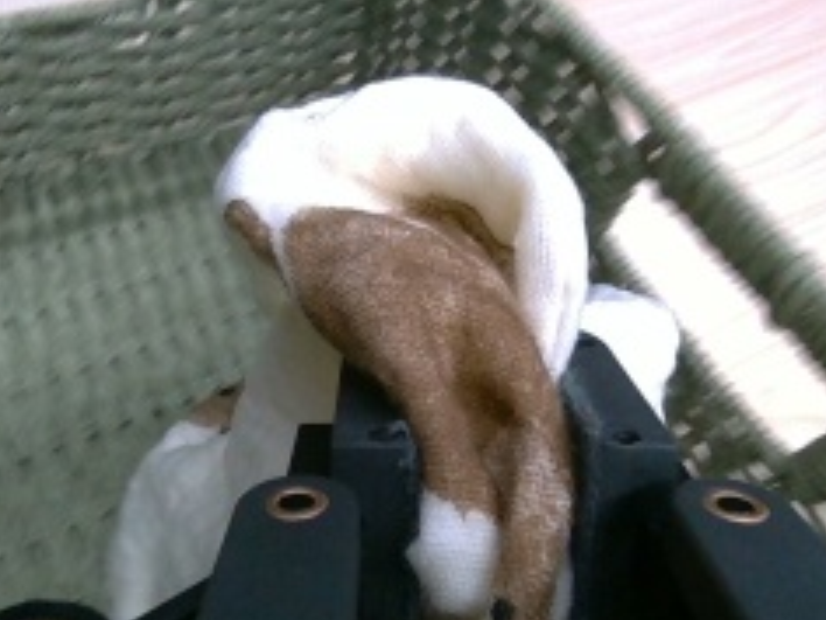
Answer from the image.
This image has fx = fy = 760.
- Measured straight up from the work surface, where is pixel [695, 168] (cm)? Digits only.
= 11.6
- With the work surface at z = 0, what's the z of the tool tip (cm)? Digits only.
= 13.9
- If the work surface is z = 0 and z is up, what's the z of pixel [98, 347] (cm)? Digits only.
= 0.0
